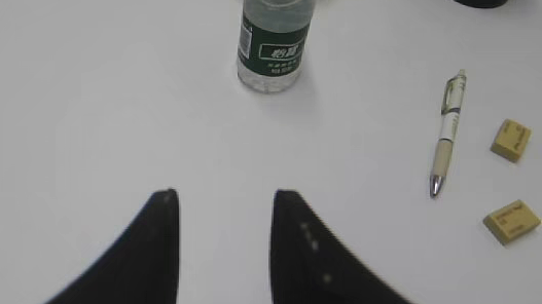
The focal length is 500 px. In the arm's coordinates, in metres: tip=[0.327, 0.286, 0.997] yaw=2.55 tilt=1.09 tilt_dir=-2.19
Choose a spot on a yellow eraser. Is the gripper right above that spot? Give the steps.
Yellow eraser: pixel (513, 220)
Spot straight below the gripper: below the picture
Gap right in the picture ≈ 0.221 m
Gap up in the picture ≈ 0.121 m
Picture right, in the arm's axes = (cos(yaw), sin(yaw)) = (cos(2.55), sin(2.55)) = (-0.830, 0.558)
Picture up, in the arm's axes = (-sin(yaw), cos(yaw)) = (-0.558, -0.830)
Move = gap right × picture right + gap up × picture up = 0.221 × (-0.830, 0.558) + 0.121 × (-0.558, -0.830) = (-0.251, 0.023) m
Target = tip + move = (0.327, 0.286) + (-0.251, 0.023) = (0.076, 0.309) m
Distance to move = √((-0.251)² + 0.023²) = 0.252 m
Lined up (within 0.02 m)? 0.252 ≥ 0.02, so no
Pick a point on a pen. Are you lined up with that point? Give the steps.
Pen: pixel (454, 93)
Spot straight below the gripper: below the picture
Gap right in the picture ≈ 0.216 m
Gap up in the picture ≈ 0.242 m
Picture right, in the arm's axes = (cos(yaw), sin(yaw)) = (cos(2.55), sin(2.55)) = (-0.830, 0.558)
Picture up, in the arm's axes = (-sin(yaw), cos(yaw)) = (-0.558, -0.830)
Move = gap right × picture right + gap up × picture up = 0.216 × (-0.830, 0.558) + 0.242 × (-0.558, -0.830) = (-0.314, -0.080) m
Target = tip + move = (0.327, 0.286) + (-0.314, -0.080) = (0.013, 0.206) m
Distance to move = √((-0.314)² + (-0.080)²) = 0.324 m
Lined up (within 0.02 m)? 0.324 ≥ 0.02, so no
